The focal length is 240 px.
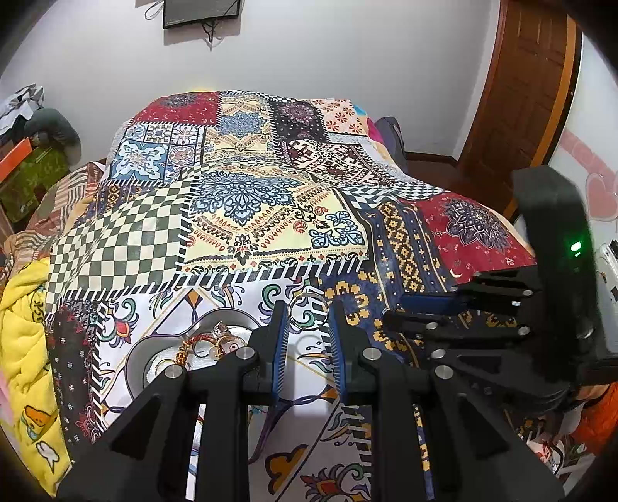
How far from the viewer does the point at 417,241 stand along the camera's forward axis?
24.1 centimetres

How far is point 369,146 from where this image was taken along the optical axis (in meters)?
0.59

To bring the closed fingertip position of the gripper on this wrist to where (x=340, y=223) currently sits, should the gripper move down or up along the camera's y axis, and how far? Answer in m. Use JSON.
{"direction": "up", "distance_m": 0.060}

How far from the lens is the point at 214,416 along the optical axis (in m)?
0.05

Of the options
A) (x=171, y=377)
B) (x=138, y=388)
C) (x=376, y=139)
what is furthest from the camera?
(x=376, y=139)

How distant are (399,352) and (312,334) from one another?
7.3 centimetres

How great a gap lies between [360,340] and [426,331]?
0.07 metres

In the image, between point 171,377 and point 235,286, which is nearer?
point 171,377

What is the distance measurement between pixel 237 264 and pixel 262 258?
0.86 inches

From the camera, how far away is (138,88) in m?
0.82

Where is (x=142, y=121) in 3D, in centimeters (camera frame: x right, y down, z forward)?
(-40.7, -31.0, 40.8)

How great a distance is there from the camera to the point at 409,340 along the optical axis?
6.99 inches

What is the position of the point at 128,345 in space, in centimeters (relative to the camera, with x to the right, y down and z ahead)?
(-14.2, 7.6, 13.3)

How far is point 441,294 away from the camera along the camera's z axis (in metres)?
0.16

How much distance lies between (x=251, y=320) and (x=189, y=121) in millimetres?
559

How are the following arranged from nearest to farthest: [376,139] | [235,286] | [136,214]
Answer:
[235,286] < [136,214] < [376,139]

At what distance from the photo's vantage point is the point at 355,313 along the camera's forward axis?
0.631 feet

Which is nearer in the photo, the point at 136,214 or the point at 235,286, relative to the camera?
the point at 235,286

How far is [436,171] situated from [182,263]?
205.3 centimetres

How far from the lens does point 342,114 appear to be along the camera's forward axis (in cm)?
62.5

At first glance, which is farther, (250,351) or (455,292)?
(455,292)

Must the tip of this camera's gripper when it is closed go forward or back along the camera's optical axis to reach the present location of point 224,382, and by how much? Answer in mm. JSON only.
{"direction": "back", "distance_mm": 67}

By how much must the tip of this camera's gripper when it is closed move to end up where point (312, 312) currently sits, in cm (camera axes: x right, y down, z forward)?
(0.2, 1.7, 5.9)

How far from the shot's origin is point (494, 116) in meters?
1.23

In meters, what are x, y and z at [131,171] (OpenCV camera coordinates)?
(-0.344, -0.149, 0.345)

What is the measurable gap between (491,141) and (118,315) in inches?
86.55

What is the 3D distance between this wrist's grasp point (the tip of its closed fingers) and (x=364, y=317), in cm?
7.9
